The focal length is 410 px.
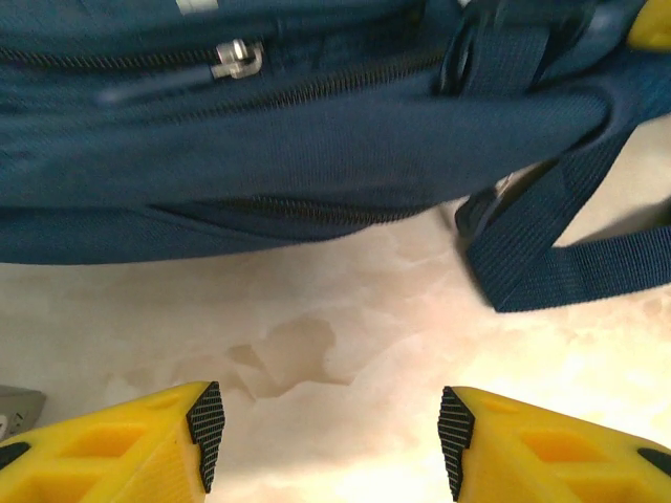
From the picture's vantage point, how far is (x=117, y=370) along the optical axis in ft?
0.47

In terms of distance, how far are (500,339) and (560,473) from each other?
4.25 inches

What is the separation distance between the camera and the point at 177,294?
15.3 centimetres

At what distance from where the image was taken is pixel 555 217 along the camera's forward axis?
17.4 cm

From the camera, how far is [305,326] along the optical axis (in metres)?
0.15

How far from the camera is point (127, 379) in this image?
143 mm

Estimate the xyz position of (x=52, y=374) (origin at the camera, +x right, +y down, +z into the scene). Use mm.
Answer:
(-96, 42, 142)

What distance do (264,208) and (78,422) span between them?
0.245 ft

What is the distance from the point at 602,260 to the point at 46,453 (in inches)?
7.65

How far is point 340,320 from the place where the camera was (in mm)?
157

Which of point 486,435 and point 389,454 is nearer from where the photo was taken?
point 486,435

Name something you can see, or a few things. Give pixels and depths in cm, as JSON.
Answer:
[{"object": "dark strap", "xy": [566, 267], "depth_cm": 17.0}]

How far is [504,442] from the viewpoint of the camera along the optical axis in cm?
6.6

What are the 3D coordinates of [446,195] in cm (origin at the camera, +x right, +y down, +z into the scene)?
(3.6, -1.8, 12.7)

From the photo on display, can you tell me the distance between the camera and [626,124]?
125mm

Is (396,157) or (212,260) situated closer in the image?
(396,157)

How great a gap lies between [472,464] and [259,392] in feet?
0.29

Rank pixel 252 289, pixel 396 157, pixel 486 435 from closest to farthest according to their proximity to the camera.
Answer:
1. pixel 486 435
2. pixel 396 157
3. pixel 252 289
